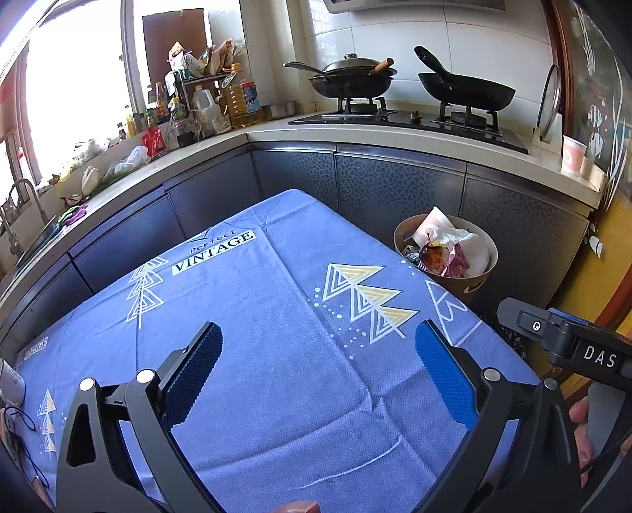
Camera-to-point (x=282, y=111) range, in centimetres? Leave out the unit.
102.7

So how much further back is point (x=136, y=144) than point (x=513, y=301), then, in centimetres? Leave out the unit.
70.1

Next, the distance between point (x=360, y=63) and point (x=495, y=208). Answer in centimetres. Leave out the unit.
59.5

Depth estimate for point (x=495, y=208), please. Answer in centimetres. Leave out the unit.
46.5

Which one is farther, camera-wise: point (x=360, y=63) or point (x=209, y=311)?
point (x=360, y=63)

